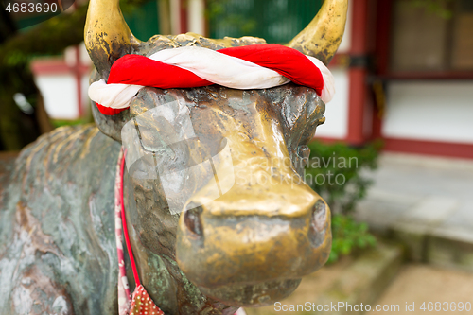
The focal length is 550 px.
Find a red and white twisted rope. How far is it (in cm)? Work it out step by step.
Position in the image: (210, 73)
Endpoints: (91, 84), (324, 65)
Apparent size = √((324 − 91)² + (84 − 65)²) = 234 px
Physical size ≈ 34.0 cm
Depth = focal length × physical size ÷ apparent size = 550 × 34.0 ÷ 234 = 79.9 cm
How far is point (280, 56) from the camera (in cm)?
80.5
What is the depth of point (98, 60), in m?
0.819
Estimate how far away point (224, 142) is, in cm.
77.2
